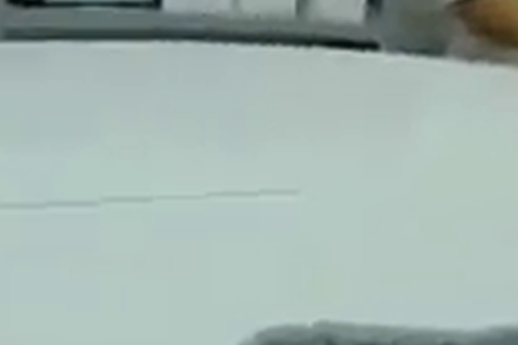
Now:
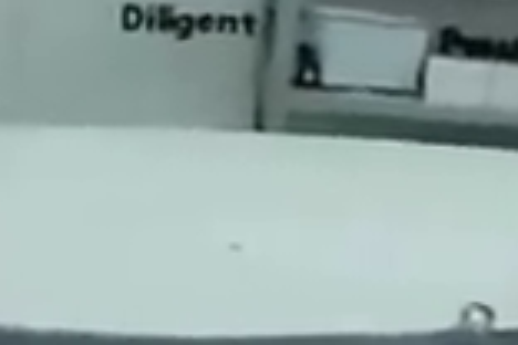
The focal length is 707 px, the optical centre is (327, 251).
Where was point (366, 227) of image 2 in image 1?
[44, 147]
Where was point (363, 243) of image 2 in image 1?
[29, 175]
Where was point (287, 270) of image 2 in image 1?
out of view
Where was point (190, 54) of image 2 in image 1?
out of view
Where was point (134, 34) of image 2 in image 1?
out of view
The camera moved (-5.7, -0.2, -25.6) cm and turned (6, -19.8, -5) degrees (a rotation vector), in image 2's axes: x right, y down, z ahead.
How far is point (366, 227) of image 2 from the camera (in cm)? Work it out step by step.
Match in image 1: (44, 147)
Lens distortion: too large to triangulate
Depth ~ 67.1 cm
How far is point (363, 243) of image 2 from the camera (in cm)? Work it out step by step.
Match in image 1: (29, 175)
Lens distortion: too large to triangulate
Depth ~ 61.5 cm
